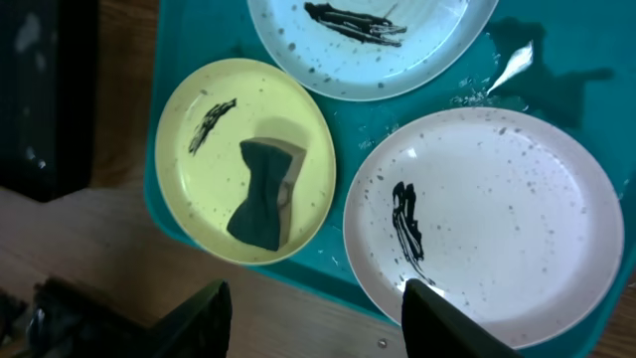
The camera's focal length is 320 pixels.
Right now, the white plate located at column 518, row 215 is 21.8 cm from the gripper tips.
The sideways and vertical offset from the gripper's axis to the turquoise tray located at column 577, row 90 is 18.3 cm to the right and 3.4 cm up.
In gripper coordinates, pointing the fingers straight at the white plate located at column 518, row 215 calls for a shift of 15.5 cm to the right and 5.7 cm down.
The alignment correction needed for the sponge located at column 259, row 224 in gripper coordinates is 5.0 cm to the left and 8.3 cm down.
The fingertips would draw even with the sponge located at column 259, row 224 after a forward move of 16.8 cm.
